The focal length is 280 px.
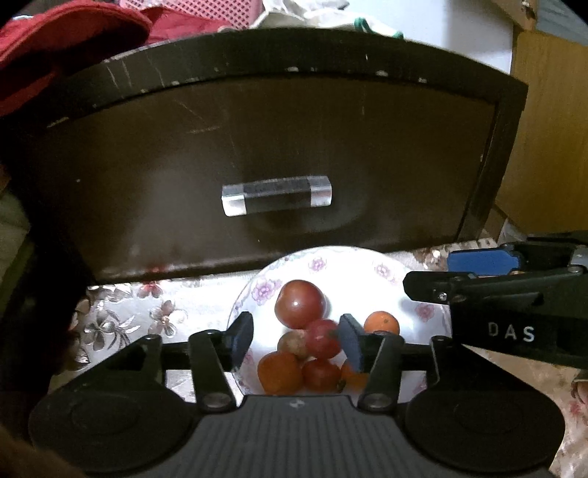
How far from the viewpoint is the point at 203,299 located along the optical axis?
0.258 metres

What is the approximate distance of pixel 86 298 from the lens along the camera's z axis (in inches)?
9.70

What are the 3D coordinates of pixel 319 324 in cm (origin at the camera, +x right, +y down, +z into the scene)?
(1.8, 5.1, 19.6)

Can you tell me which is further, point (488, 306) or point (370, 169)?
point (370, 169)

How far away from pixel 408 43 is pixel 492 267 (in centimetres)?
17.4

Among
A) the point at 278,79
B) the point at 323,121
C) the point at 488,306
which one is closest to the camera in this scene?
the point at 488,306

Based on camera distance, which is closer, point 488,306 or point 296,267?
point 488,306

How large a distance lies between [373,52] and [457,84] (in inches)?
3.39

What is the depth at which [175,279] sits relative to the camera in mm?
270

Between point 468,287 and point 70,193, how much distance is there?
30.6 centimetres

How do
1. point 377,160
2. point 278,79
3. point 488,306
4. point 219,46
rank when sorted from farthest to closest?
point 377,160 → point 278,79 → point 219,46 → point 488,306

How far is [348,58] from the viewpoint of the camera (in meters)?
0.158

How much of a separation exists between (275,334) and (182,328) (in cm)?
9.0

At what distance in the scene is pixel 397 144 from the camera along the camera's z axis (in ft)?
0.705

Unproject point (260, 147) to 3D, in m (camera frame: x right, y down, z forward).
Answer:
(-0.028, -0.084, 0.201)

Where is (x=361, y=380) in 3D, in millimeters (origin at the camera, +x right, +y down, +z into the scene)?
(46, 88, 174)

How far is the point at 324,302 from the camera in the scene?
0.725 ft

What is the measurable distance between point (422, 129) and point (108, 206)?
29.1 cm

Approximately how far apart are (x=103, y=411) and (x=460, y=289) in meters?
0.133

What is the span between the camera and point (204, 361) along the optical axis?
8.3 cm

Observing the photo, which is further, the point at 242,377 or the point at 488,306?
the point at 242,377

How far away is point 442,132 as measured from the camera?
0.210 metres

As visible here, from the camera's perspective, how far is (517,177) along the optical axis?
0.586 m
